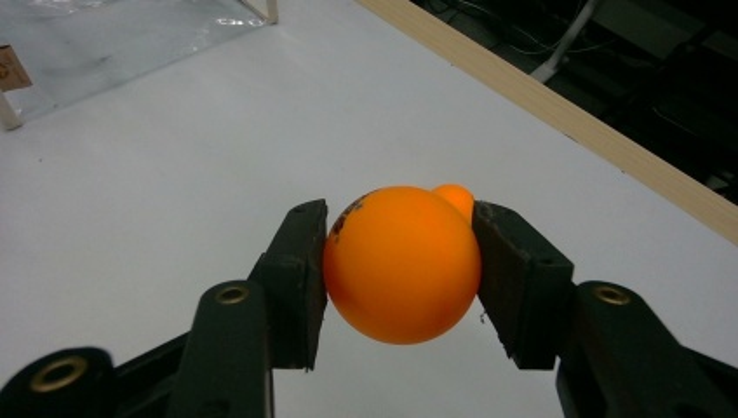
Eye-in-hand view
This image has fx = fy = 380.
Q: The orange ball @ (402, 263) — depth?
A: 7.6 centimeters
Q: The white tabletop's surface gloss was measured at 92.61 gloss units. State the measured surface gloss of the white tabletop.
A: The white tabletop's surface gloss was measured at 92.61 gloss units.
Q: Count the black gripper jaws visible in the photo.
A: There are two black gripper jaws.
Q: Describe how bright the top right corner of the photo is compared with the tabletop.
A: The top right corner is much darker than the tabletop.
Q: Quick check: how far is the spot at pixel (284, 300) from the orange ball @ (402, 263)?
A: 2.4 centimeters
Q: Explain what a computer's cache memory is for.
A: Cache memory keeps frequently used data close to the processor so it can be reached faster.
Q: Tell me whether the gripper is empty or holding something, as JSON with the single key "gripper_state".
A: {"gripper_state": "holding something"}
